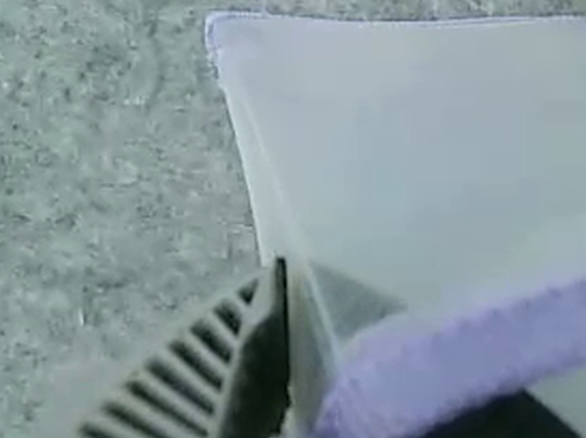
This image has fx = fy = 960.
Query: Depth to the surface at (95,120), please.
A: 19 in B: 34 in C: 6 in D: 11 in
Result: D: 11 in
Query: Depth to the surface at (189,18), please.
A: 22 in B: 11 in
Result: B: 11 in
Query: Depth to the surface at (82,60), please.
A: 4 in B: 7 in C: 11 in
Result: C: 11 in
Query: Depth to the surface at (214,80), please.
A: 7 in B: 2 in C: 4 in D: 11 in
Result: D: 11 in
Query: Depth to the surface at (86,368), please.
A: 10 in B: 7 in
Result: A: 10 in
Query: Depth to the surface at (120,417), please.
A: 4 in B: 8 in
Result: A: 4 in
